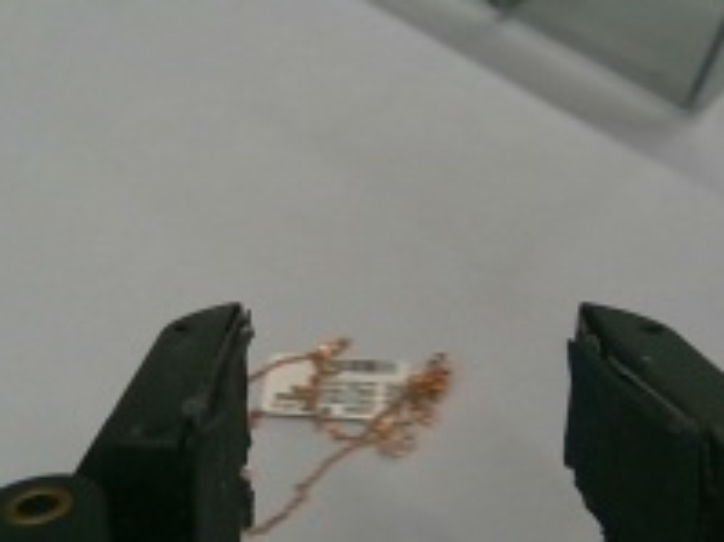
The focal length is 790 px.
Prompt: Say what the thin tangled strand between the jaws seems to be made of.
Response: Copper-coloured metal

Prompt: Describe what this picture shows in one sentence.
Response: Two dark gripper fingers reach over a pale surface where a thin copper-coloured chain lies tangled with a small printed white tag, with part of a clear object at the top right.

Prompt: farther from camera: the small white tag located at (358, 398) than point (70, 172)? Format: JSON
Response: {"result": false}

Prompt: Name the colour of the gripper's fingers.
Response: Black or very dark grey

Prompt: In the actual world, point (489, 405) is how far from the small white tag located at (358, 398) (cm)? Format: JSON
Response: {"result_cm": 2.8}

